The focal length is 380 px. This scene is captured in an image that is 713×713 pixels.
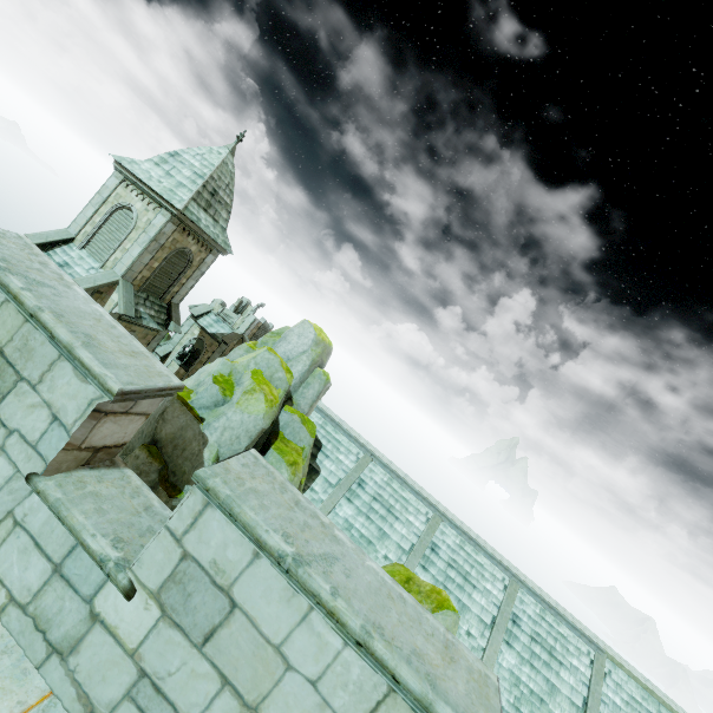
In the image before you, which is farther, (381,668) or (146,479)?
(146,479)

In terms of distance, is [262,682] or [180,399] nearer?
[262,682]

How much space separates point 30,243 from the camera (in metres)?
3.72

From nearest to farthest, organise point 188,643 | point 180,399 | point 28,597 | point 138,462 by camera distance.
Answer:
point 188,643, point 28,597, point 138,462, point 180,399

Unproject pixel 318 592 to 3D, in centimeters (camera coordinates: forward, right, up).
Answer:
(224, -23, -140)

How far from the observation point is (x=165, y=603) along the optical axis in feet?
7.84

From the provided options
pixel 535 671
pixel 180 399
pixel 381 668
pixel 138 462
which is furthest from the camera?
pixel 535 671

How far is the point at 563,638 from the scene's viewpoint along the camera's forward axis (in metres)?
22.6

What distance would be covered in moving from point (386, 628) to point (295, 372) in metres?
15.6

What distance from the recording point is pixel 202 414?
44.7 feet

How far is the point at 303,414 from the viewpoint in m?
16.5

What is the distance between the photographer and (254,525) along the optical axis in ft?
7.76

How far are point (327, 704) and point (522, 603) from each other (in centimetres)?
2689

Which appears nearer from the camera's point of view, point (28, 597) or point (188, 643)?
point (188, 643)

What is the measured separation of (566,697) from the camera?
20.7 metres

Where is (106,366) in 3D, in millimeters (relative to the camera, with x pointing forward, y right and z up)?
(2800, -1841, -77)

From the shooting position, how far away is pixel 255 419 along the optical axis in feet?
43.4

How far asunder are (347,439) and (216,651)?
980 inches

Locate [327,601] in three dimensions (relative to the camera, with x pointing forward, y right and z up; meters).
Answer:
(2.22, -0.17, -1.44)

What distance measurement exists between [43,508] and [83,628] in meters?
0.83

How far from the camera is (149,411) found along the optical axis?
3199 mm

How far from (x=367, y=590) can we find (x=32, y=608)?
7.32 feet

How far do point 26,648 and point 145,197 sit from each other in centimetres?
2345
